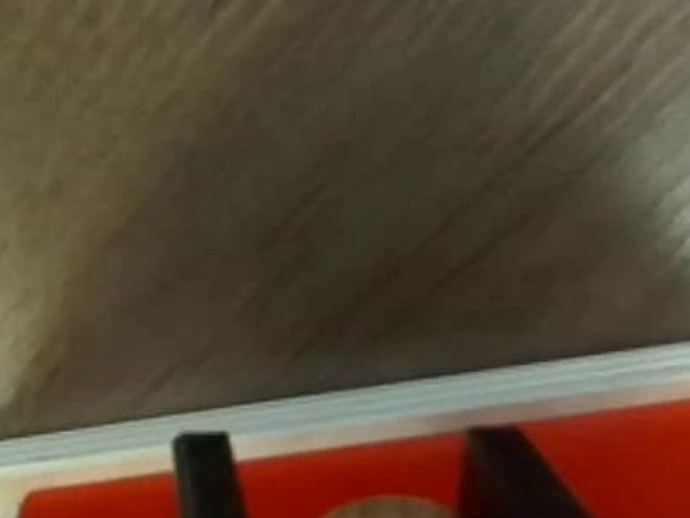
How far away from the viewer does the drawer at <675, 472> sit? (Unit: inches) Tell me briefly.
Along the camera's viewing axis, the drawer at <675, 472> is 7.5 in out.
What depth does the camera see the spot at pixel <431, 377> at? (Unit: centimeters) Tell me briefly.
The range from the camera to the spot at pixel <431, 377> is 21.6 cm.
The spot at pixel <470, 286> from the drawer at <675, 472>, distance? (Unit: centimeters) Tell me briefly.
distance from the spot at pixel <470, 286> to the drawer at <675, 472> is roughly 4.2 cm
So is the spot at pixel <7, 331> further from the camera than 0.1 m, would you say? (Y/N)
Y
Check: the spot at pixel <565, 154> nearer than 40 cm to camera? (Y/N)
Y
